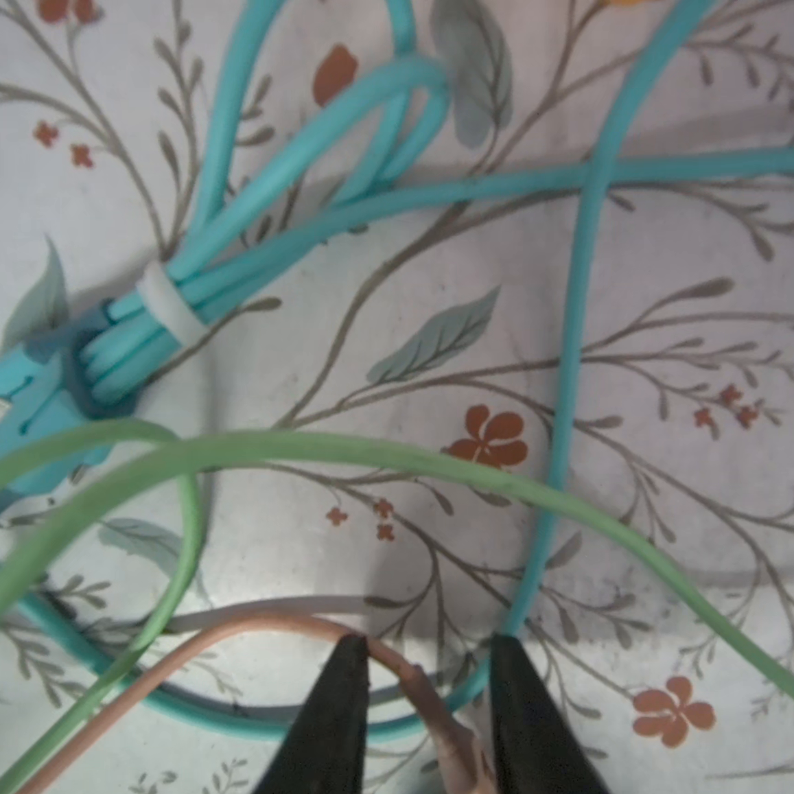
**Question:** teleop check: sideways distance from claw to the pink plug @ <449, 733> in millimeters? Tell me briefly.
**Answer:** Maybe 4 millimetres to the right.

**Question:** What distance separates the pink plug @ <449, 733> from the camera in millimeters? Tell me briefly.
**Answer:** The depth is 95 millimetres.

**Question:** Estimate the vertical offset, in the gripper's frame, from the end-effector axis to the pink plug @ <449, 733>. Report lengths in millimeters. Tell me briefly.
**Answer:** Just 12 millimetres down.

